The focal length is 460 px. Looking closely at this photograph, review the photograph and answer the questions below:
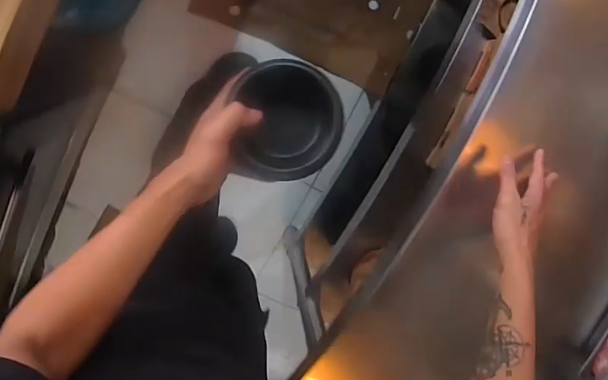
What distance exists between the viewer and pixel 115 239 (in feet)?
1.401

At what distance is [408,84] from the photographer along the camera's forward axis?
1.079 meters

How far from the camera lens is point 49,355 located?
353mm

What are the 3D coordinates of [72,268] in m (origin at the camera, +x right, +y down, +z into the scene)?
(-0.217, 0.080, 0.397)

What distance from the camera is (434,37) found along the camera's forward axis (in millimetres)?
1082

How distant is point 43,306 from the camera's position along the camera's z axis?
0.368 meters

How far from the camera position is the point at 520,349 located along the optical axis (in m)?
0.450

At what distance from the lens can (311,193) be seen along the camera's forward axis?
137.1cm

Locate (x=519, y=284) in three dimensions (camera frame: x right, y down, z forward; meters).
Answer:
(0.257, 0.113, 0.492)

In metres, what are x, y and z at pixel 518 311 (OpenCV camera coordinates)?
(0.250, 0.141, 0.476)

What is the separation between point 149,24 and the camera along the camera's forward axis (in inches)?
47.17

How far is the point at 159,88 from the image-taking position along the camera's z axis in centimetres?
124.6
